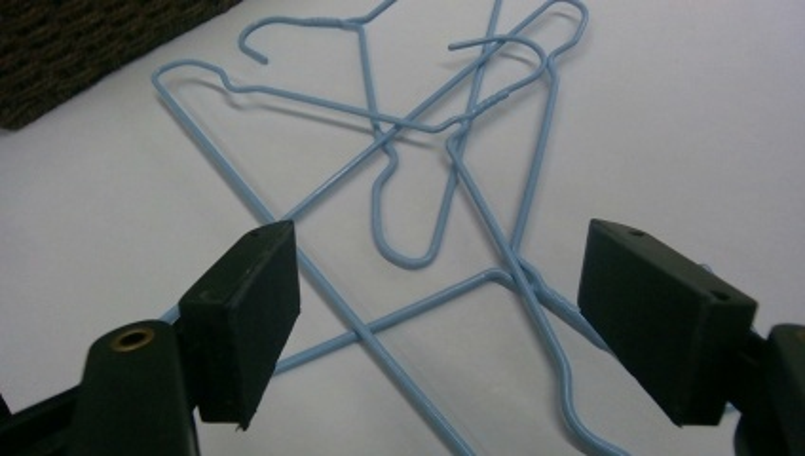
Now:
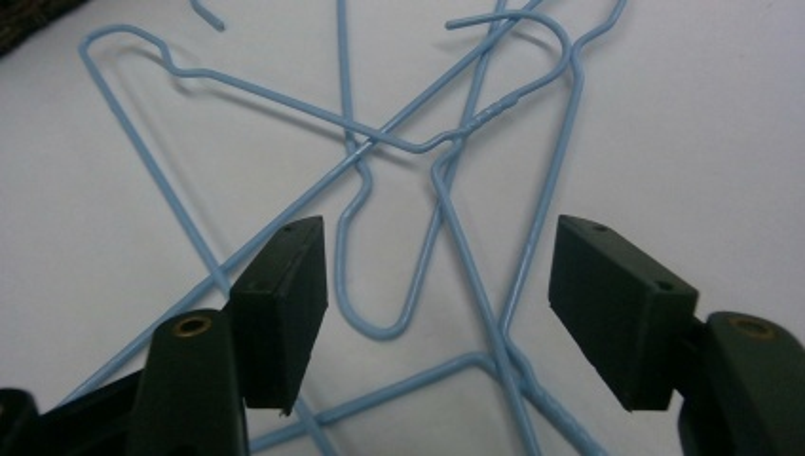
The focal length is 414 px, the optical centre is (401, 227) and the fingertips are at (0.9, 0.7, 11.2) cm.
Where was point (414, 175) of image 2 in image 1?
[432, 153]
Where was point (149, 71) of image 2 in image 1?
[205, 94]
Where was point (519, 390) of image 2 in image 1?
[533, 293]
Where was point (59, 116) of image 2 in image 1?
[132, 128]
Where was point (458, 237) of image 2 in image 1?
[472, 190]
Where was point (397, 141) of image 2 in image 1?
[417, 125]
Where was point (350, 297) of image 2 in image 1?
[387, 241]
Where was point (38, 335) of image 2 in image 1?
[118, 286]
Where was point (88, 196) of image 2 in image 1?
[158, 183]
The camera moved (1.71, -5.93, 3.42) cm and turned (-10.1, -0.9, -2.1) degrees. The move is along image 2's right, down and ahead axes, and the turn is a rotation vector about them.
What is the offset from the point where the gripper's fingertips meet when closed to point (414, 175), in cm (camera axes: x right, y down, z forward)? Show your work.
Same point in image 1: (432, 153)
Lens distortion: small
Corrected for the turn = (432, 153) rotated by (10.1, 0.9, 2.1) degrees = (444, 76)
Shift in y = 76 − 175 = -99 px
Pixels from centre = 76 − 227 = -151 px
Depth = (focal length × move down − pixels from centre × move ahead) ÷ shift = (414 × (-5.93) − (-151) × 3.42) ÷ (-99) = (-2455.02 − (-516.42)) ÷ (-99) = -1938.6 ÷ (-99) = 19.6 cm
Right of the camera = (x − centre x) × depth ÷ focal length = (414 − 401) × 19.6 ÷ 414 = 0.6 cm
Down from the camera = (y − centre y) × depth ÷ focal length = (175 − 227) × 19.6 ÷ 414 = -2.5 cm
Offset = (right, down, depth) − fingertips = (0.6, -2.5, 19.6) − (0.9, 0.7, 11.2) = (-0.3, -3.2, 8.4) cm
Is that point where the fingertips would close? no
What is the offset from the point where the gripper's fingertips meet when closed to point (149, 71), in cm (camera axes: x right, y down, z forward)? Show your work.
Same point in image 1: (205, 94)
Lens distortion: small
Corrected for the turn = (205, 94) rotated by (10.1, 0.9, 2.1) degrees = (205, 1)
Shift in y = 1 − 71 = -70 px
Pixels from centre = 1 − 227 = -226 px
Depth = (focal length × move down − pixels from centre × move ahead) ÷ shift = (414 × (-5.93) − (-226) × 3.42) ÷ (-70) = (-2455.02 − (-772.92)) ÷ (-70) = -1682.1 ÷ (-70) = 24.0 cm
Right of the camera ≈ -14.8 cm
Down from the camera ≈ -9.2 cm
Offset = (right, down, depth) − fingertips = (-14.8, -9.2, 24.0) − (0.9, 0.7, 11.2) = (-15.7, -9.9, 12.8) cm
Is that point where the fingertips would close? no
